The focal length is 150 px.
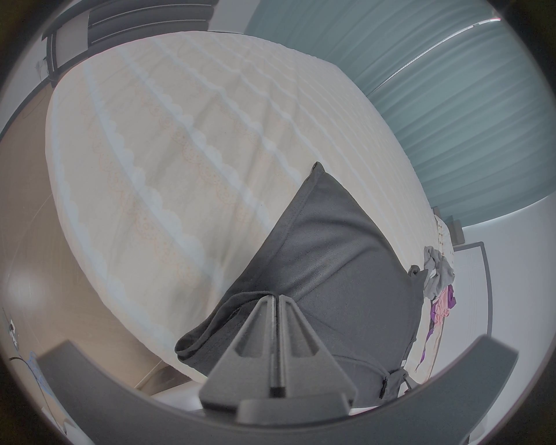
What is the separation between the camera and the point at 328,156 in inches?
9.91

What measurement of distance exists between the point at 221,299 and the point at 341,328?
16.3 cm

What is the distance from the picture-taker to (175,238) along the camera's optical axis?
0.379 feet

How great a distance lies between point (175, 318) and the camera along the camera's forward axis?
100 mm

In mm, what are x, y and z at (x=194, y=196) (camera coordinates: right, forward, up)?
(-79, 131, 25)

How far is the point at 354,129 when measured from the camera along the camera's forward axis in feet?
1.198

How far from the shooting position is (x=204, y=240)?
128mm

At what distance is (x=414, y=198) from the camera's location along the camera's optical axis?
56.9 cm

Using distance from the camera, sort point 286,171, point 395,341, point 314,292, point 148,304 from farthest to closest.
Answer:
point 395,341 → point 286,171 → point 314,292 → point 148,304

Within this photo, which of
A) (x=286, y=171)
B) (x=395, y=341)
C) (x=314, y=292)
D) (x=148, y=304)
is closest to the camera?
(x=148, y=304)

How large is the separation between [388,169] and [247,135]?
0.501m

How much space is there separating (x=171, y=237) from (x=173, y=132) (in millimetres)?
115

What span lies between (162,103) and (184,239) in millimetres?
175

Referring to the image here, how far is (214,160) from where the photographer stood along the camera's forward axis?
0.487ft

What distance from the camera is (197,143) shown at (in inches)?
5.58

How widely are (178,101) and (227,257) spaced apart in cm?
20.5

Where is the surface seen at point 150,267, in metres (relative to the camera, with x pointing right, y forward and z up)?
(-0.106, 0.100, -0.037)

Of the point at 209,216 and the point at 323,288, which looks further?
the point at 323,288

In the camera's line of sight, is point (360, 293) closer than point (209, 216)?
No

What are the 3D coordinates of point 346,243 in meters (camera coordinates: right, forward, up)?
(0.097, 0.199, -0.029)

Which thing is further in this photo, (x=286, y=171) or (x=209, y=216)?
(x=286, y=171)

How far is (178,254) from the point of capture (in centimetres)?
11.4

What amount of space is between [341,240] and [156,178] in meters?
0.227
